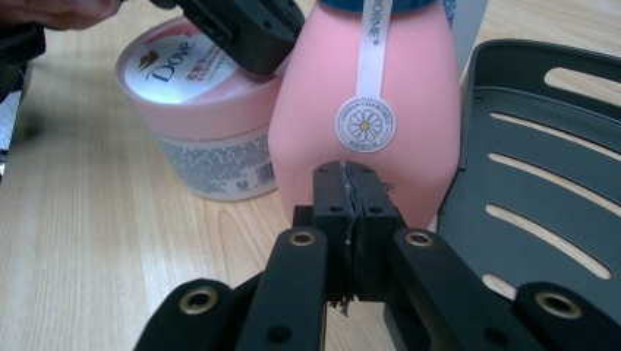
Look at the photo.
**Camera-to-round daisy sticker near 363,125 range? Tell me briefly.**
I'd estimate 9.4 cm.

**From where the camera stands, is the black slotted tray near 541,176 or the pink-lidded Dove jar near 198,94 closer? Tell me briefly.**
the pink-lidded Dove jar

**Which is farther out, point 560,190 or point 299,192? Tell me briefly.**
Point 560,190.

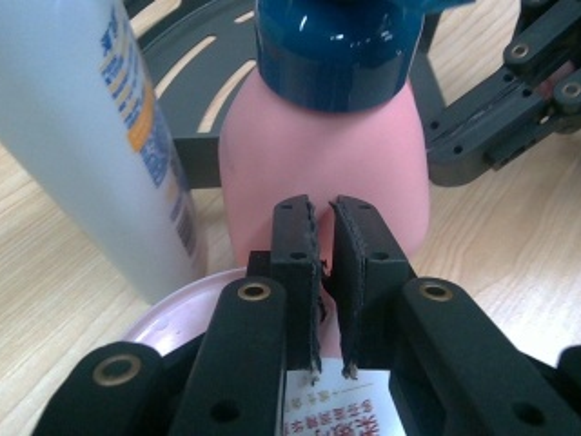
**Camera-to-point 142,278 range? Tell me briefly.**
I'd estimate 15.2 cm.

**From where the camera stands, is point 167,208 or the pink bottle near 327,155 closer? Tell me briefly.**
the pink bottle near 327,155

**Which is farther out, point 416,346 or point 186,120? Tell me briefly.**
Point 186,120.

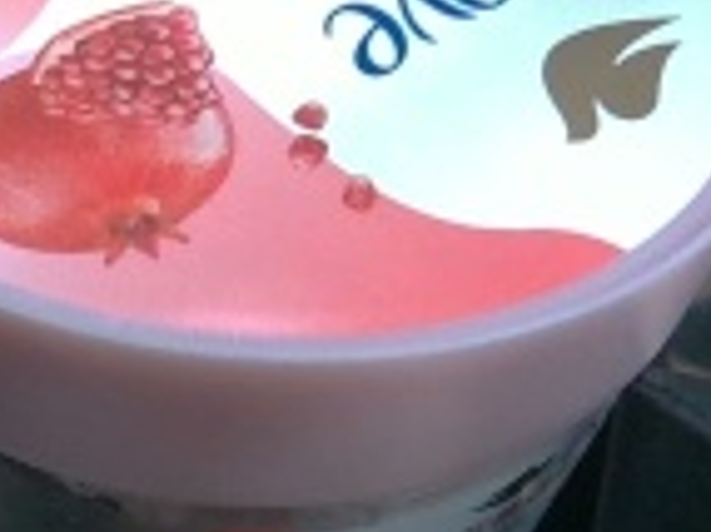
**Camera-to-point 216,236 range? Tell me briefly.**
I'd estimate 7.3 cm.

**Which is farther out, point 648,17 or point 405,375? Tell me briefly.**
Point 648,17.

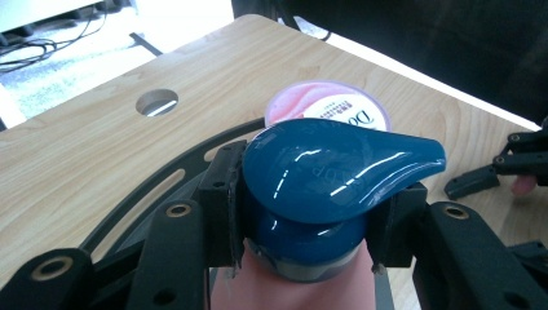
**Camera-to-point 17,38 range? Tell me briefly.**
I'd estimate 158.9 cm.

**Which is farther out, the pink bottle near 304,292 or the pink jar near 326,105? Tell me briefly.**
The pink jar.

